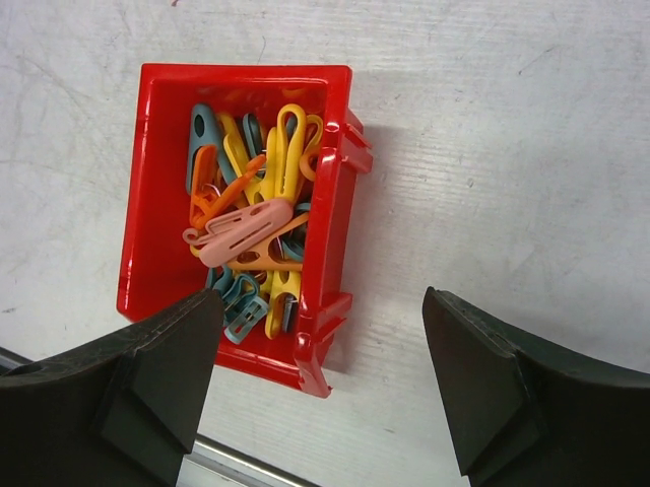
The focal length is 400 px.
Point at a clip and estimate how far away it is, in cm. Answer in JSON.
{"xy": [240, 228], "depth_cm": 22.2}
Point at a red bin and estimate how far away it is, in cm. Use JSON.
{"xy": [160, 273], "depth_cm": 24.5}
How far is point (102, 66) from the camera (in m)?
0.327
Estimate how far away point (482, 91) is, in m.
0.236
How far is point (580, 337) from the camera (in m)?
0.223
